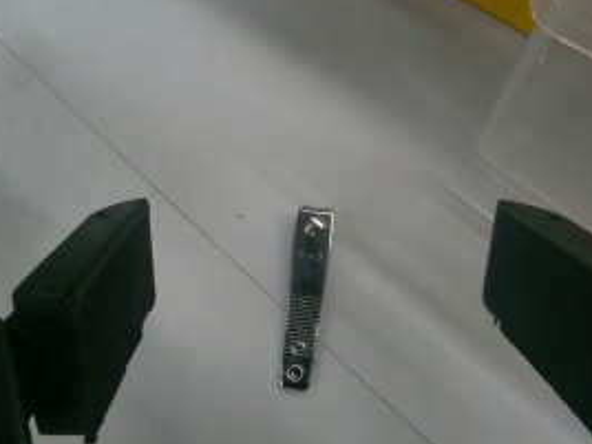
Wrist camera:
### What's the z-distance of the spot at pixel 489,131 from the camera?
17.2 cm

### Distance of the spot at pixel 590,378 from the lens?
7.8 cm

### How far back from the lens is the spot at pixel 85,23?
20.7 cm

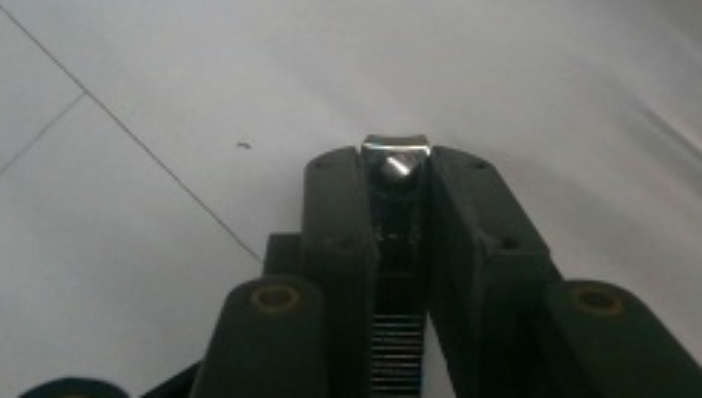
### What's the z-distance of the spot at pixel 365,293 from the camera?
7.4 cm

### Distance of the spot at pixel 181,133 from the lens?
11.6 cm

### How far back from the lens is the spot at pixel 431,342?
9.3 cm

